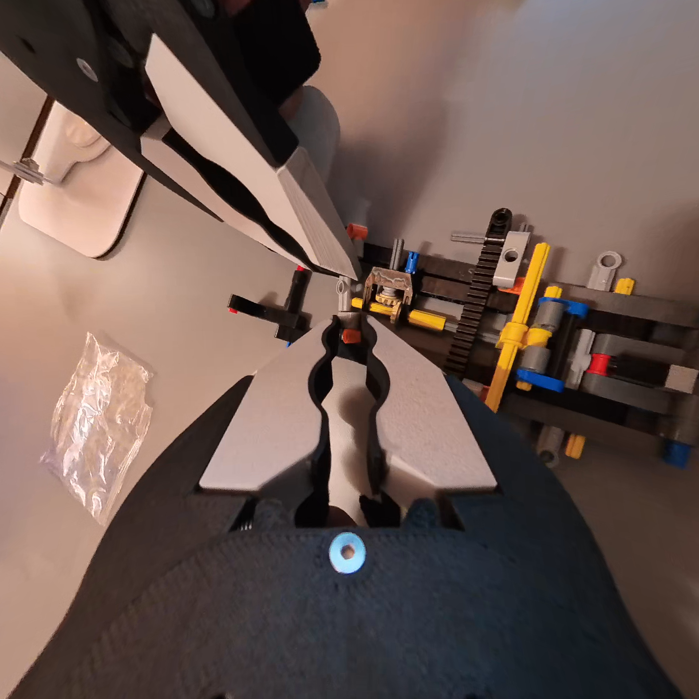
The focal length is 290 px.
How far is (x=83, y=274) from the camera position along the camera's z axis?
24.8cm

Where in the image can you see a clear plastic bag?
(98, 419)

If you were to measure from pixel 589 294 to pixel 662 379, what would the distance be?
1.49 inches

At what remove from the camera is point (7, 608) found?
23.5 cm

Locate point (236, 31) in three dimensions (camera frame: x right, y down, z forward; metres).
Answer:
(-0.032, -0.090, 0.083)

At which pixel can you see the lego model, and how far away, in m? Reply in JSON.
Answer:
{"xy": [567, 332], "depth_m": 0.109}

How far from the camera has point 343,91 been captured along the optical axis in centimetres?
17.6

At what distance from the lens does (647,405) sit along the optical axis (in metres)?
0.103

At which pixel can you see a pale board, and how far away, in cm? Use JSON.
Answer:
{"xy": [75, 189], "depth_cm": 26.0}

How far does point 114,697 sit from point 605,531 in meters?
0.151

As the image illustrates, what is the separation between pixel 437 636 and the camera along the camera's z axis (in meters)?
0.041

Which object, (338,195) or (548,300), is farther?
(338,195)

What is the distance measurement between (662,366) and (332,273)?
5.35 inches

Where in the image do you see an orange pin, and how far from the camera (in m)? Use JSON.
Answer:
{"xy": [350, 335], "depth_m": 0.146}

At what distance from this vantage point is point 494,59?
0.147 meters

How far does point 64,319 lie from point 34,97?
10.45 inches

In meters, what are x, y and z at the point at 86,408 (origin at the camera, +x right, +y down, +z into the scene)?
(-0.201, 0.045, 0.225)

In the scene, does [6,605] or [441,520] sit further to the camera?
[6,605]

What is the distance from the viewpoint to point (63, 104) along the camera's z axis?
0.368 feet

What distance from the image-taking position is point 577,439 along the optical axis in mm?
110

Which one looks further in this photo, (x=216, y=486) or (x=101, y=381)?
(x=101, y=381)
